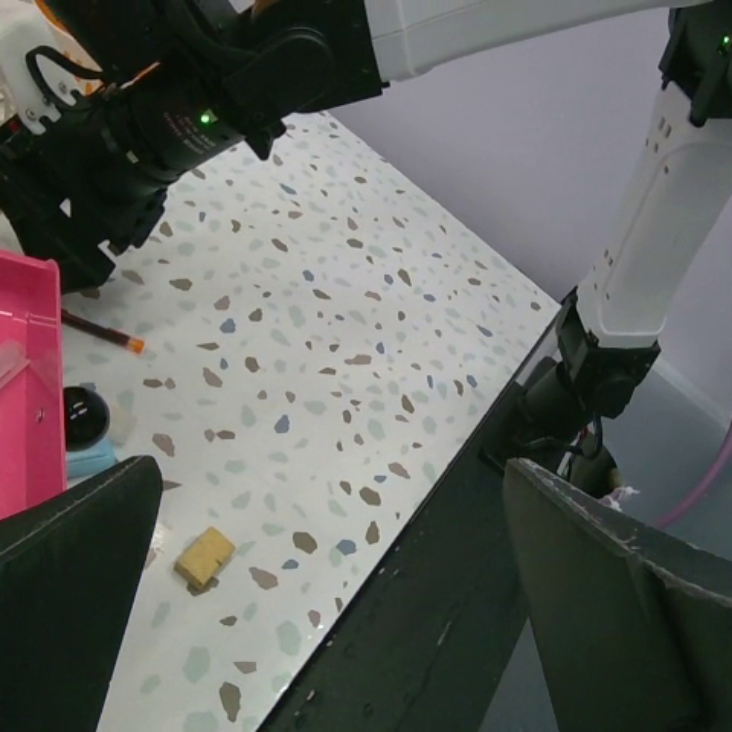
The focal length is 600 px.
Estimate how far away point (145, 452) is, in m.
0.41
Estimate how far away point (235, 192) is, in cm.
62.8
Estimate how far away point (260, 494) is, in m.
0.42
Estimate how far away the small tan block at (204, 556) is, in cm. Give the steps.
Actual size ≈ 3.4 cm
Endpoints: (185, 580), (222, 535)
Size in the image = √((222 − 185)² + (580 − 535)²) = 58 px
Distance from the camera = focal length × actual size ÷ size in the image = 600 × 3.4 ÷ 58 = 35.2 cm
